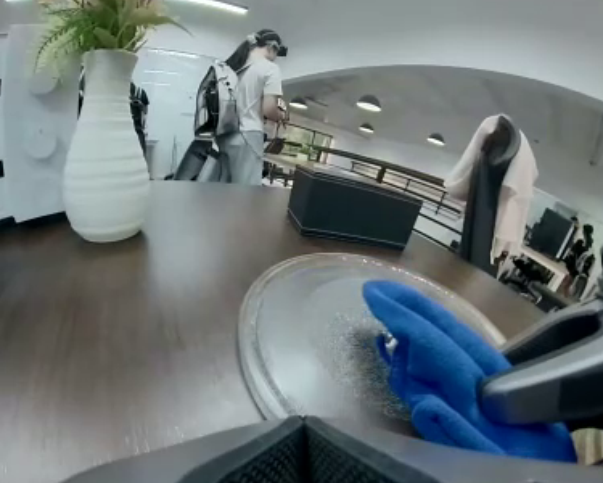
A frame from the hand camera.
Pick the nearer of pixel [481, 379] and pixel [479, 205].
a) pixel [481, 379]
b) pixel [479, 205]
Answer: a
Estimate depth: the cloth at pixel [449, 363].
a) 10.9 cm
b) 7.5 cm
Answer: a
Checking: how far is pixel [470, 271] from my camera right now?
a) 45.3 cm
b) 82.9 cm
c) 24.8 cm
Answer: a
